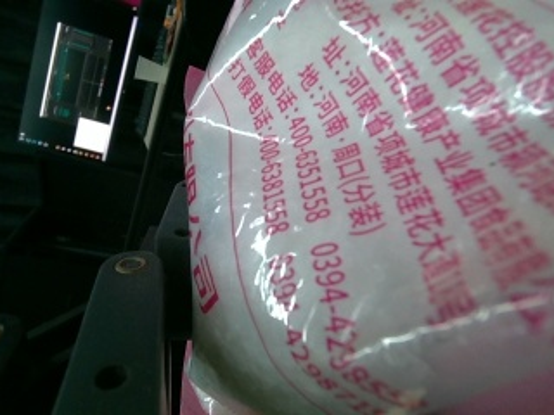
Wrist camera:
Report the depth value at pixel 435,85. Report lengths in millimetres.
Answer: 70 millimetres
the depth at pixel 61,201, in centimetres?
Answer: 187.0 centimetres
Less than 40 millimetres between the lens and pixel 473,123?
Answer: no
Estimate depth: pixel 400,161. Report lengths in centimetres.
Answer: 6.9 centimetres
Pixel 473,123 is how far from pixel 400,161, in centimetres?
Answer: 1.3 centimetres
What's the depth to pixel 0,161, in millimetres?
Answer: 1811 millimetres
